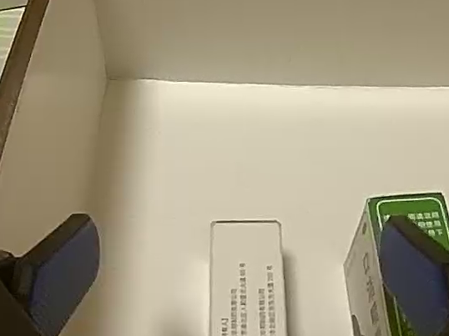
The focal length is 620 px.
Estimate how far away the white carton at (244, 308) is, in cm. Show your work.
Actual size ≈ 2.7 cm
Edges: (209, 308), (285, 308)
Size in pixels = 285 - 209 = 76 px
Depth = focal length * actual size / size in pixels = 620 * 2.7 / 76 = 22.0 cm
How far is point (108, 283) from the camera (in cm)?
25.2
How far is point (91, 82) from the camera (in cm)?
28.7
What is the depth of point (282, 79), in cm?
32.7
